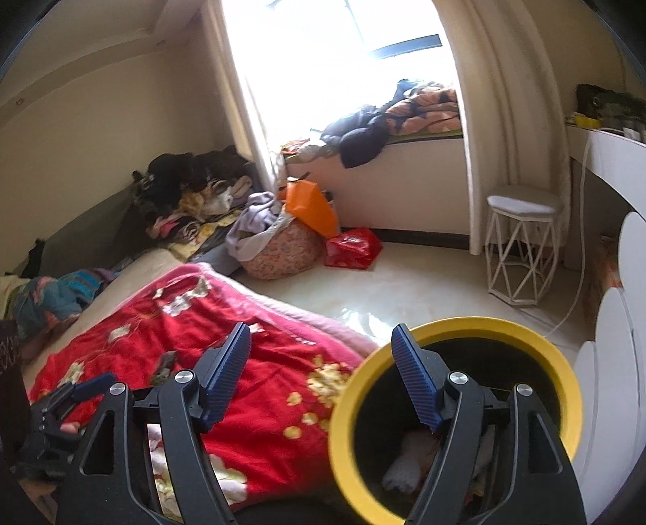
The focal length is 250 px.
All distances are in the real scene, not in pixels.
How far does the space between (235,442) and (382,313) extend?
3.175 ft

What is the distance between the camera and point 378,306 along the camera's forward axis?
45.55 inches

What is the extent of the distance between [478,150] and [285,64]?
2245mm

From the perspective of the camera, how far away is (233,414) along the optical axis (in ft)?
0.86

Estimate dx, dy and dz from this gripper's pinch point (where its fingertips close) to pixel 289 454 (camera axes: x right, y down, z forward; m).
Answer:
(-0.037, 0.173, 0.085)

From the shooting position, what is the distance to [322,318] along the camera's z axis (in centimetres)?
41.8

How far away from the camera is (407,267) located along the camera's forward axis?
4.448ft

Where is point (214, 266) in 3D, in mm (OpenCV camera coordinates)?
(-788, 11, 1713)

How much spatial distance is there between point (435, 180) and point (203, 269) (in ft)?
4.01

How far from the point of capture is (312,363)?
31.8 cm

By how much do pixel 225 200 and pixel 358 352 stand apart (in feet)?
5.54

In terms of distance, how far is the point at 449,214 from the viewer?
4.170ft

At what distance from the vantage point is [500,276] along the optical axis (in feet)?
3.15

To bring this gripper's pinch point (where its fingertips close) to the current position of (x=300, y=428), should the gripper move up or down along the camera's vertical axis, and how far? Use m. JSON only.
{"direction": "down", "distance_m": 0.151}

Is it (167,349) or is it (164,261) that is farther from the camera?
(164,261)

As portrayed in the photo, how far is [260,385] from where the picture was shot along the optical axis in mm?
302

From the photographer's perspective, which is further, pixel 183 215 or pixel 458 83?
pixel 183 215

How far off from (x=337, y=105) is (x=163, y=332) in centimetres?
205.5

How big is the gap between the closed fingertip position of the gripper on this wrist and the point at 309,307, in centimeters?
120.4

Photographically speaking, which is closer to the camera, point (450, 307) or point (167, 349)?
point (167, 349)

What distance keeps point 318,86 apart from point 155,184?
1628mm

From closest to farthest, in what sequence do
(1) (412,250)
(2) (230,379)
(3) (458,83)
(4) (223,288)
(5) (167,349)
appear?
(2) (230,379) < (5) (167,349) < (4) (223,288) < (3) (458,83) < (1) (412,250)

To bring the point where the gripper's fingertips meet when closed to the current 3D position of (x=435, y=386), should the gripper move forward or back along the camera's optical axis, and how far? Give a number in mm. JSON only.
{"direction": "back", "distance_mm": 57}

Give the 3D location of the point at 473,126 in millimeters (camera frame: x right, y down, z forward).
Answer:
(620, -567, 753)

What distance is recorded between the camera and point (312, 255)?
1672mm

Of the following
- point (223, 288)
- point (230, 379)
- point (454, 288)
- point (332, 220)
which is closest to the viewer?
point (230, 379)

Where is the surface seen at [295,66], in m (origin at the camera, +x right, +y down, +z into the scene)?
(-0.272, -2.067, 1.958)
